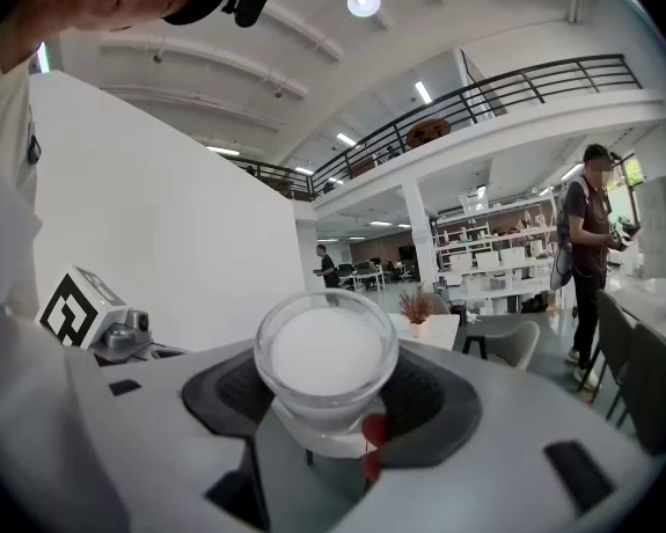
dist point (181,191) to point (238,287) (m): 0.85
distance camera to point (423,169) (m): 2.38
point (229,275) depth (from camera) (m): 1.22
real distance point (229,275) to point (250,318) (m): 0.38
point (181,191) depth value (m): 0.95
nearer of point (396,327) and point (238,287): point (396,327)
